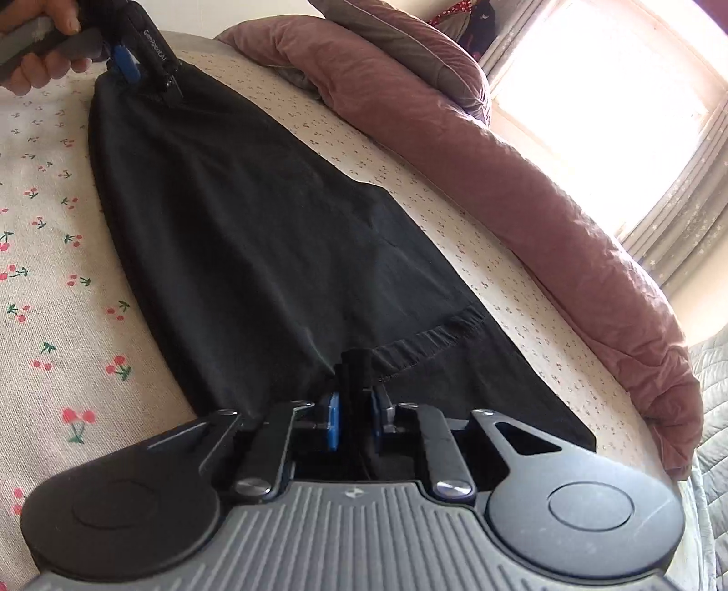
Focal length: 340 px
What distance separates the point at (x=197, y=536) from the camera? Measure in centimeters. 4.2 centimeters
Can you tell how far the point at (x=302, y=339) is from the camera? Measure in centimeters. 16.4 centimeters
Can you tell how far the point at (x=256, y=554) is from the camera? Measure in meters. 0.040 meters
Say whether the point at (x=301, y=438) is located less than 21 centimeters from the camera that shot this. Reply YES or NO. YES
